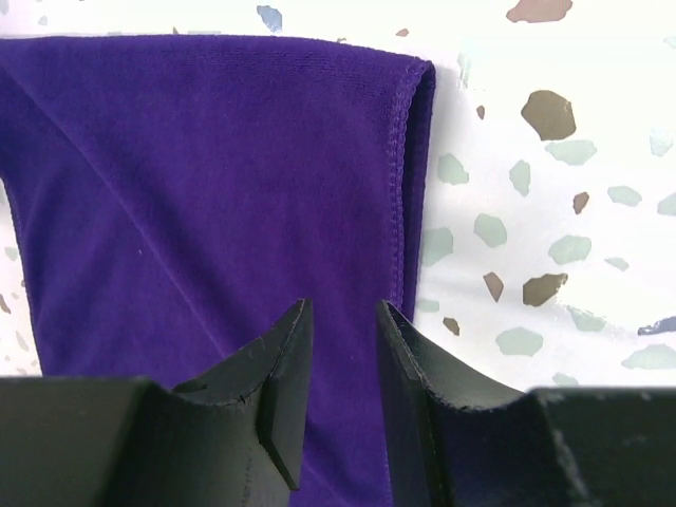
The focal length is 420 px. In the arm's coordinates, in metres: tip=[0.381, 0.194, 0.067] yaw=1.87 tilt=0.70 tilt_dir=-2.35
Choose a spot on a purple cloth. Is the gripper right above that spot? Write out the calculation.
Purple cloth: at (201, 184)
Spot straight below the gripper: (383, 272)
Gap right in the picture ≈ -0.100 m
Gap up in the picture ≈ 0.037 m
Picture right, in the arm's axes = (cos(yaw), sin(yaw)) = (cos(1.87), sin(1.87)) = (-0.295, 0.956)
Picture up, in the arm's axes = (-sin(yaw), cos(yaw)) = (-0.956, -0.295)
Move = gap right × picture right + gap up × picture up = -0.100 × (-0.295, 0.956) + 0.037 × (-0.956, -0.295) = (-0.006, -0.107) m
Target = tip + move = (0.381, 0.194) + (-0.006, -0.107) = (0.375, 0.087) m
Length of the move = √((-0.006)² + (-0.107)²) = 0.107 m
Lined up (within 0.02 m)? 0.107 ≥ 0.02, so no
